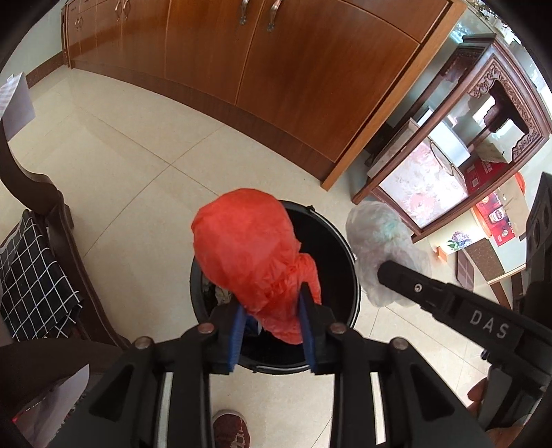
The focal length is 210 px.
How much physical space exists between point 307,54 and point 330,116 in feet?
0.61

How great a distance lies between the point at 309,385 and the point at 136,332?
0.43 meters

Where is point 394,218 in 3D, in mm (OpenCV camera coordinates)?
(92, -12, 136)

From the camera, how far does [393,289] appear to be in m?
0.12

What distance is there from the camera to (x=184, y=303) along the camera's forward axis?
43.1 centimetres

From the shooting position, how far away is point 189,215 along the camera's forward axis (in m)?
0.52

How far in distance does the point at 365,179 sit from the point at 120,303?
0.93 m

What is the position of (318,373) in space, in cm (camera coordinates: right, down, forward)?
(1.8, 5.2, 6.5)

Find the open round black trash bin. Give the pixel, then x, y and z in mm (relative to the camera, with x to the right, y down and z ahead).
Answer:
[348, 276], at (121, 63, 304)

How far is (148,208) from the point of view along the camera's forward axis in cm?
49.4

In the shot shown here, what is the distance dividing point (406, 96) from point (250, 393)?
42.85 inches

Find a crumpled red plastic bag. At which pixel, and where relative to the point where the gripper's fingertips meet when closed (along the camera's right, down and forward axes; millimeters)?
(248, 255), offset (-8, -26, -43)

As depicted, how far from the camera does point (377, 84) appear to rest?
0.35 meters

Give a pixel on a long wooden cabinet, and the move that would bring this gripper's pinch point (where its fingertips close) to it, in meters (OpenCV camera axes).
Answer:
[276,69], offset (0.019, -0.482, 0.310)

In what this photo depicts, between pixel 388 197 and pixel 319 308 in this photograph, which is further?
pixel 388 197

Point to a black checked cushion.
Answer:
(31,276)

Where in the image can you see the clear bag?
(380, 241)

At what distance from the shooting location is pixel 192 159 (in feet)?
1.96

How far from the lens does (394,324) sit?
0.55 meters

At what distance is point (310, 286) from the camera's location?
0.11m

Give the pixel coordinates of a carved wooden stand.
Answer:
[483,121]

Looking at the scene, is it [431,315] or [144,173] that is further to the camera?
[431,315]

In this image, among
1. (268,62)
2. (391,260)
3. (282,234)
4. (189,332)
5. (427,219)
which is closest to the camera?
(189,332)
